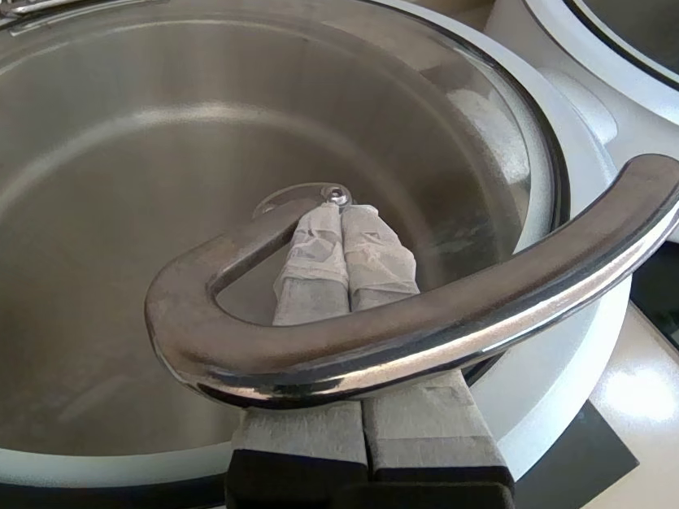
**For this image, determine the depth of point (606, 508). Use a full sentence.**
The camera sees point (606, 508) at a depth of 34.0 centimeters.

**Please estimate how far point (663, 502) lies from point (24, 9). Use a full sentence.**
A straight line from point (663, 502) to point (24, 9) would be 47.6 centimeters long.

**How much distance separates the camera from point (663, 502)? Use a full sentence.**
The camera is separated from point (663, 502) by 34.9 centimeters.

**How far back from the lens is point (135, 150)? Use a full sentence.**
From the lens, point (135, 150) is about 32.3 centimeters away.

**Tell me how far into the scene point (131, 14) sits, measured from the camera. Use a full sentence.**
In camera coordinates, point (131, 14) has a depth of 30.2 centimeters.

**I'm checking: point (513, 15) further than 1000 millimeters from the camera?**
No.

